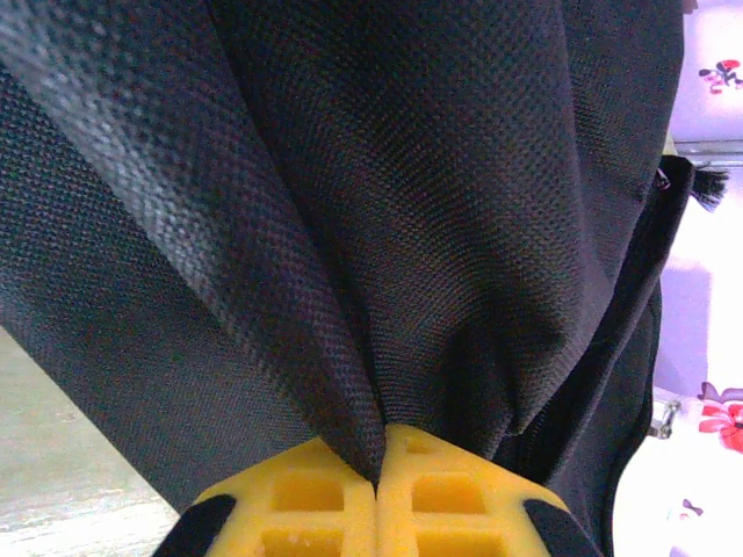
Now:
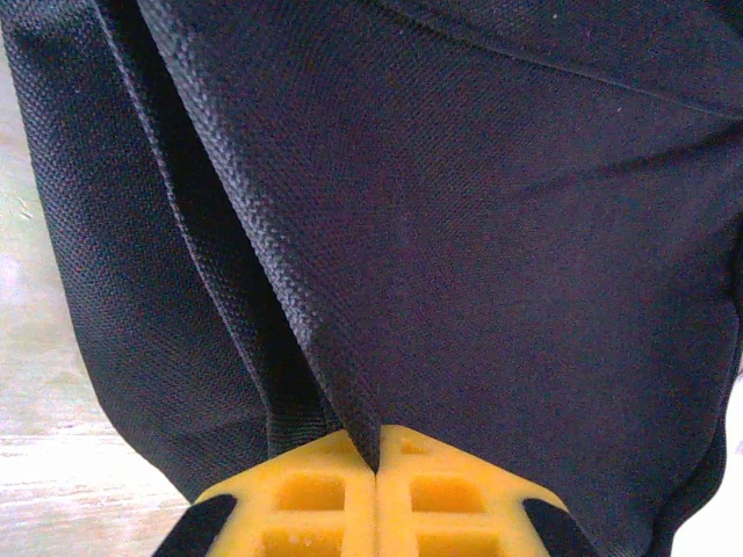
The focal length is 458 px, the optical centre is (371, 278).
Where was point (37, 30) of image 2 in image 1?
out of view
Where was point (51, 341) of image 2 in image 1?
out of view
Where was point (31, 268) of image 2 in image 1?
out of view
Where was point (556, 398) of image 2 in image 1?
hidden
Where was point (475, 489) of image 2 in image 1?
on the gripper
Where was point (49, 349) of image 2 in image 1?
out of view
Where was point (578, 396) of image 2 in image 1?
hidden
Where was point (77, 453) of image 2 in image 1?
out of view
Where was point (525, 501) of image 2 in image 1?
on the gripper
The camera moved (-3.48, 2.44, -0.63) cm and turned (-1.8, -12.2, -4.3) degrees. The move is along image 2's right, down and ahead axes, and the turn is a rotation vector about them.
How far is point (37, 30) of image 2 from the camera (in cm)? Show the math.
Match in image 1: out of view, so can't triangulate
Estimated depth ≈ 9.6 cm
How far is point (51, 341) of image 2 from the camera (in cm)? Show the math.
Match in image 1: out of view, so can't triangulate
Estimated depth ≈ 12.1 cm
